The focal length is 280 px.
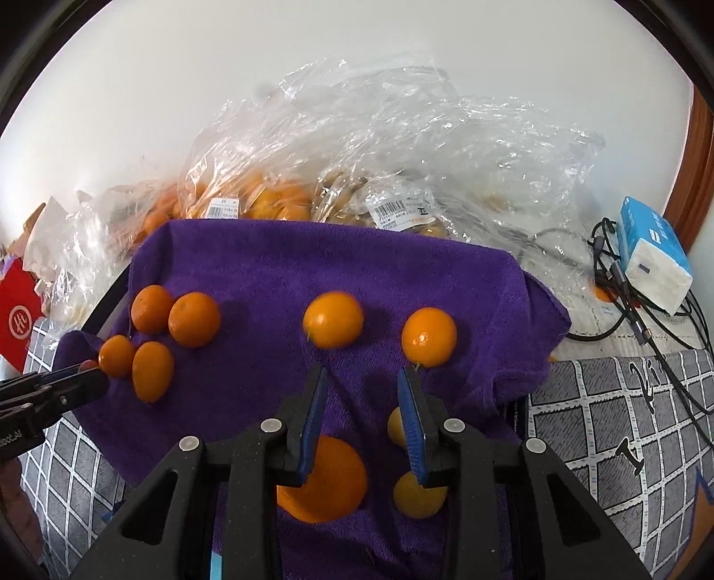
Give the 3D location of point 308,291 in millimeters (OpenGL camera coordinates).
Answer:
(-38, 9, -193)

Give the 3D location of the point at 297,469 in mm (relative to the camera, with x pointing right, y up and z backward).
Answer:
(-18, -45, -64)

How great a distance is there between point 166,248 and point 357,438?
0.252 m

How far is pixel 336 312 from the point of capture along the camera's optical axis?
0.489 feet

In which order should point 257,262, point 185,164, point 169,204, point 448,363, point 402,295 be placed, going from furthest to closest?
point 169,204
point 185,164
point 257,262
point 402,295
point 448,363

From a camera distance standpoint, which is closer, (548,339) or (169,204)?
(548,339)

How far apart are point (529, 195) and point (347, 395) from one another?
0.238m

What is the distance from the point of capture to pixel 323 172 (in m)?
0.249

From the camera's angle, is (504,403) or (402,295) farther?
(402,295)

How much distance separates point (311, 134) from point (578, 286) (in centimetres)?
29.0

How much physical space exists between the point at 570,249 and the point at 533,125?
0.120 meters

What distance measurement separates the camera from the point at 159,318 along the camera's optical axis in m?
0.168

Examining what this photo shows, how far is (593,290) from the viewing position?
184 mm

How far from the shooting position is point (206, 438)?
0.127 metres

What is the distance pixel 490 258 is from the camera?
163mm

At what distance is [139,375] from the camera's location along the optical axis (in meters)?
0.128

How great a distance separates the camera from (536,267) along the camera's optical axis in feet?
0.644

